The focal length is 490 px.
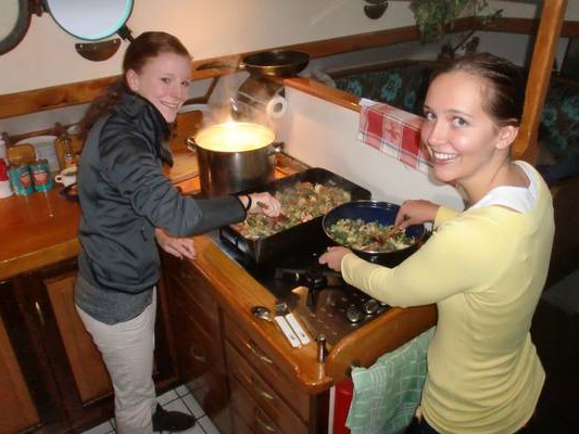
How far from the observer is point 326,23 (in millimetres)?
2782

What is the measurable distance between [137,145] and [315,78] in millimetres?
1602

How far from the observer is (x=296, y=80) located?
2340 millimetres

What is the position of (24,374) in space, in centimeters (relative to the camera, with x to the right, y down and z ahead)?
(-109, 65, 206)

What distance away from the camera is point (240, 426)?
2016mm

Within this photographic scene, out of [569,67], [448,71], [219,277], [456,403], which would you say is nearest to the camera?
[448,71]

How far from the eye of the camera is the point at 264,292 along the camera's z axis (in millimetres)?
1587

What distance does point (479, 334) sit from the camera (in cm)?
117

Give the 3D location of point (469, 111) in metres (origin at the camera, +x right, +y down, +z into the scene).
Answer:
(0.38, -0.22, 1.02)

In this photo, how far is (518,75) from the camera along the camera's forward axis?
1.03 meters

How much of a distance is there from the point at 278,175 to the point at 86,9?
107 centimetres

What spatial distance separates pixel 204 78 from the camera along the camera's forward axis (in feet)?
8.26

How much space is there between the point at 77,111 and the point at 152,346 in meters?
1.22

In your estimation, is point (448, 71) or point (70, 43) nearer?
point (448, 71)

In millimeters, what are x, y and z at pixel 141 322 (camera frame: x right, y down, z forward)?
(-545, 391, 1837)

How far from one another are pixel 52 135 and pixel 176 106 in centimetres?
111

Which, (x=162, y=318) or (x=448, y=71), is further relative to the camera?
(x=162, y=318)

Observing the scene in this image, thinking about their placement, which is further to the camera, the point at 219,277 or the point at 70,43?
the point at 70,43

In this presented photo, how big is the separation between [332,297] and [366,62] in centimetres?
226

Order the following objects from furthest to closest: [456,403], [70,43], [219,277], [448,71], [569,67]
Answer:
[569,67] → [70,43] → [219,277] → [456,403] → [448,71]

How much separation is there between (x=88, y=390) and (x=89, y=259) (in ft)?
2.92

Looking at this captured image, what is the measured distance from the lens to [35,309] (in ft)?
6.45

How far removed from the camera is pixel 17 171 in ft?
7.23
